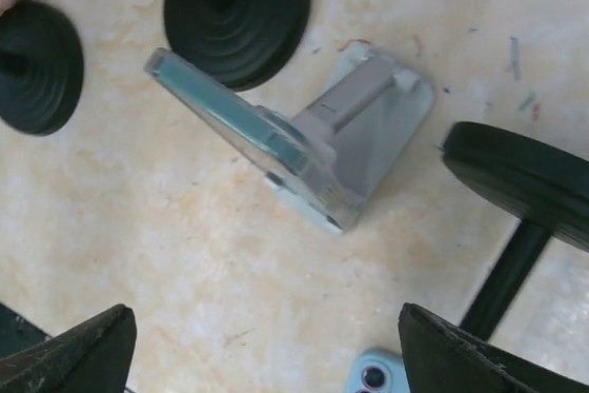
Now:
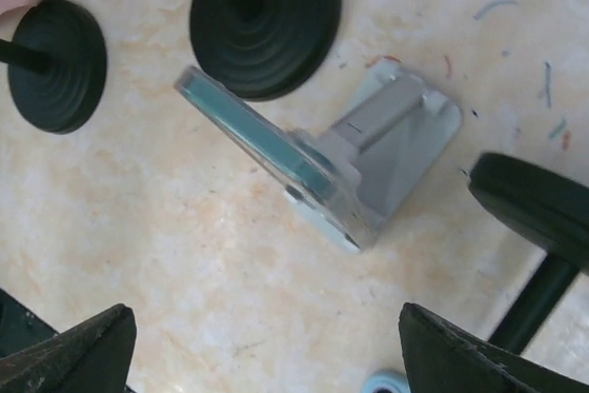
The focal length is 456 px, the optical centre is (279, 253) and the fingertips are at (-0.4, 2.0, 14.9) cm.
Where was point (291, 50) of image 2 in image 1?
[265, 38]
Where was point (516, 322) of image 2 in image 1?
[494, 291]
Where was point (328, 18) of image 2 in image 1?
[299, 5]
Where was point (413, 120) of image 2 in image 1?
[387, 99]
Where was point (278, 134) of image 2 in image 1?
[248, 108]
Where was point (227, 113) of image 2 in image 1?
[200, 93]
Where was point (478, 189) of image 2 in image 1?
[451, 160]
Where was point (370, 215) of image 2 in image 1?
[350, 195]
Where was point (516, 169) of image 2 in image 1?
[484, 135]
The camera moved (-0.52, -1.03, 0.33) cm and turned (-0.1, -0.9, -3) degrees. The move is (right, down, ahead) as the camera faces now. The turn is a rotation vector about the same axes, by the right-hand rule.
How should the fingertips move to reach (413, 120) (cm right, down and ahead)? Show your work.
Match in image 1: (387, 99)
Lens distortion: small
Corrected for the turn = (387, 99) rotated by (0.1, 0.9, 3) degrees = (403, 104)
Disparity in y = 104 - 120 = -16 px
Pixels from centre = 104 - 253 = -149 px
Depth = (focal length * move down - pixels from centre * move ahead) / disparity = (456 * (-1.03) - (-149) * 0.33) / (-16) = (-469.68 - (-49.17)) / (-16) = -420.51 / (-16) = 26.3 cm
Right of the camera = (x - centre x) * depth / focal length = (413 - 279) * 26.3 / 456 = 7.7 cm
Down from the camera = (y - centre y) * depth / focal length = (120 - 253) * 26.3 / 456 = -7.7 cm
Offset = (right, down, depth) - fingertips = (7.7, -7.7, 26.3) - (-0.4, 2.0, 14.9) = (8.1, -9.7, 11.4) cm
Between the fingers? no
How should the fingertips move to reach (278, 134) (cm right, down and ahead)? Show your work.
Match in image 1: (248, 108)
Lens distortion: small
Corrected for the turn = (248, 108) rotated by (0.1, 0.9, 3) degrees = (263, 106)
Disparity in y = 106 - 134 = -28 px
Pixels from centre = 106 - 253 = -147 px
Depth = (focal length * move down - pixels from centre * move ahead) / disparity = (456 * (-1.03) - (-147) * 0.33) / (-28) = (-469.68 - (-48.51)) / (-28) = -421.17 / (-28) = 15.0 cm
Right of the camera = (x - centre x) * depth / focal length = (278 - 279) * 15.0 / 456 = 0.0 cm
Down from the camera = (y - centre y) * depth / focal length = (134 - 253) * 15.0 / 456 = -3.9 cm
Offset = (right, down, depth) - fingertips = (0.0, -3.9, 15.0) - (-0.4, 2.0, 14.9) = (0.4, -5.9, 0.1) cm
Between the fingers? no
